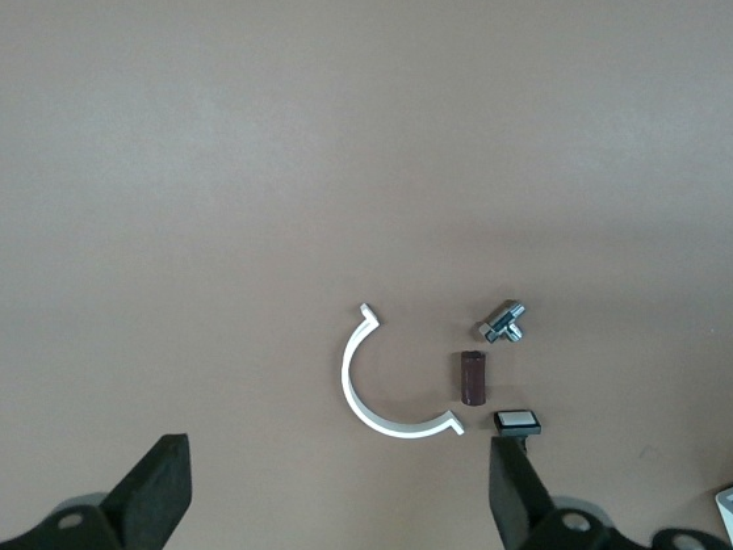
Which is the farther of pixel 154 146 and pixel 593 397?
pixel 593 397

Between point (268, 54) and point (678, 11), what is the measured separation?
18.07 inches

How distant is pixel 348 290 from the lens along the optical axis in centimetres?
61.3

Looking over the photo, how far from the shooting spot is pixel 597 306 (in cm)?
61.7

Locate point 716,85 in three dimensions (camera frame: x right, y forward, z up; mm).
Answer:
(400, 571, 216)

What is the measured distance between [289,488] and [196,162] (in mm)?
425

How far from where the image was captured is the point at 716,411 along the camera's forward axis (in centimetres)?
64.2

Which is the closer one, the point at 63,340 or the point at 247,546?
the point at 63,340

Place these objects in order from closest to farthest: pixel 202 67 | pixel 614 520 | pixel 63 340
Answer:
pixel 202 67, pixel 63 340, pixel 614 520

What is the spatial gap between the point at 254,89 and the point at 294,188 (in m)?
0.118

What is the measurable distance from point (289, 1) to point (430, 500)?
0.628 metres

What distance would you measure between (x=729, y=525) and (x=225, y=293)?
69.3 cm

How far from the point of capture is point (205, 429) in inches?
25.38

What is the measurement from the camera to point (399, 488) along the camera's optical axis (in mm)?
660

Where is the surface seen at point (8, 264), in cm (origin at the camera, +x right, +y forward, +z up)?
(-42.7, 60.7, 1.3)

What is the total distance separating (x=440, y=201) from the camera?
0.594 metres

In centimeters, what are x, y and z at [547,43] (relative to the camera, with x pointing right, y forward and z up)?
(20.2, 56.3, 25.9)

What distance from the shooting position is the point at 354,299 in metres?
0.615

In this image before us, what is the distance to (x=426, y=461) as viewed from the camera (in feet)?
2.142

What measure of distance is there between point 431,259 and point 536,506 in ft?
1.633

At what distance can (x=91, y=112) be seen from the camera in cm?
57.6

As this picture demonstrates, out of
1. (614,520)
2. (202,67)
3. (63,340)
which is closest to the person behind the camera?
(202,67)
